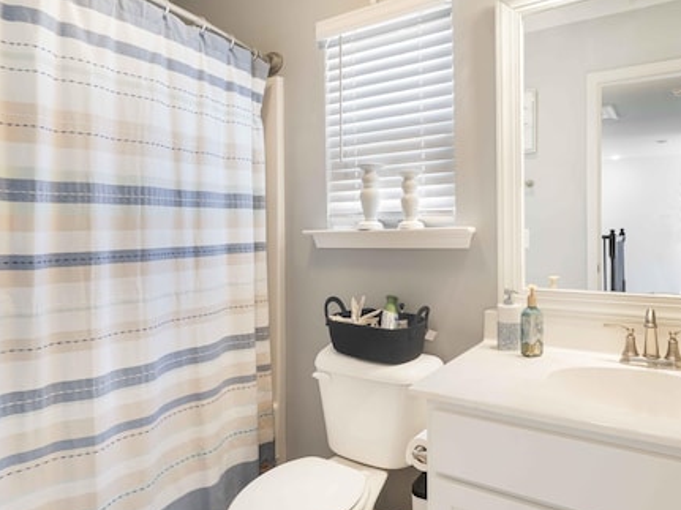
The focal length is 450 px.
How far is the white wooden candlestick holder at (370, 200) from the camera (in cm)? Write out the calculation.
Opposite edges: (370, 163), (370, 230)
True span ≈ 24.3 cm
Span in pixels = 230 - 163 = 67 px
Distance from the camera = focal length * true span / span in pixels = 450 * 24.3 / 67 = 163.2 cm
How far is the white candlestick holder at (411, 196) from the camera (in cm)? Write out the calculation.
Opposite edges: (411, 170), (411, 229)
True span ≈ 20.5 cm
Span in pixels = 229 - 170 = 59 px
Distance from the camera = focal length * true span / span in pixels = 450 * 20.5 / 59 = 156.4 cm
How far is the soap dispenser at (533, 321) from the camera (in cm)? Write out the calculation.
Opposite edges: (532, 286), (532, 357)
True span ≈ 20.5 cm
Span in pixels = 357 - 286 = 71 px
Distance from the camera = focal length * true span / span in pixels = 450 * 20.5 / 71 = 129.9 cm
